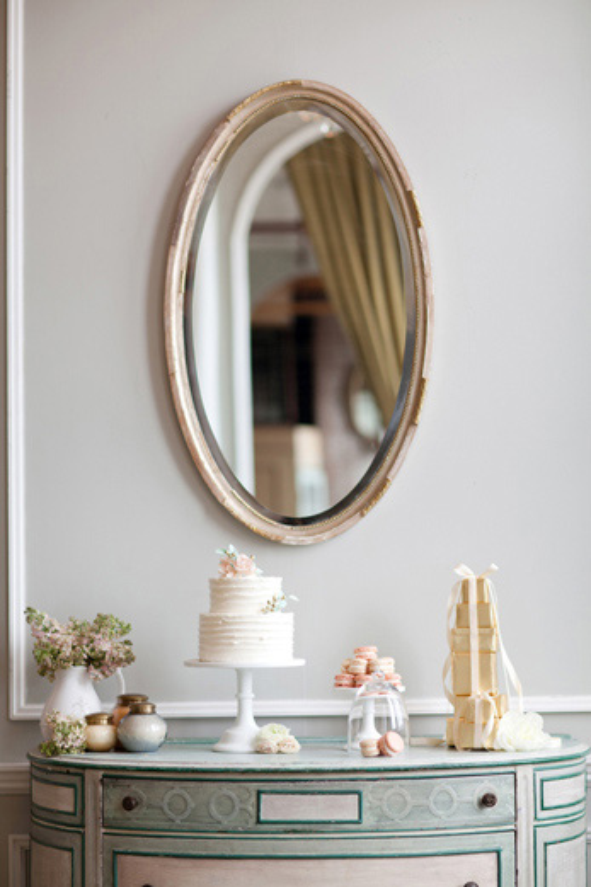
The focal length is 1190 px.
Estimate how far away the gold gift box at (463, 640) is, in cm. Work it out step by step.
Opposite edges: (449, 639), (497, 639)
Physical span ~ 12.6 cm
Span in pixels = 497 - 449 = 48 px
Distance = focal length * physical span / span in pixels = 1190 * 12.6 / 48 = 312.4 cm
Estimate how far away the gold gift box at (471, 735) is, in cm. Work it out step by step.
Opposite edges: (446, 732), (495, 737)
Physical span ~ 12.6 cm
Span in pixels = sqrt((495 - 446)**2 + (737 - 732)**2) = 49 px
Distance = focal length * physical span / span in pixels = 1190 * 12.6 / 49 = 306.0 cm
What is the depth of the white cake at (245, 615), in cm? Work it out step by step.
Opposite edges: (229, 547), (229, 667)
Physical span ~ 31.3 cm
Span in pixels = 667 - 547 = 120 px
Distance = focal length * physical span / span in pixels = 1190 * 31.3 / 120 = 310.4 cm
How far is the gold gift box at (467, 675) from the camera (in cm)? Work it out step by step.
Opposite edges: (451, 674), (497, 674)
Physical span ~ 12.0 cm
Span in pixels = 497 - 451 = 46 px
Distance = focal length * physical span / span in pixels = 1190 * 12.0 / 46 = 310.4 cm
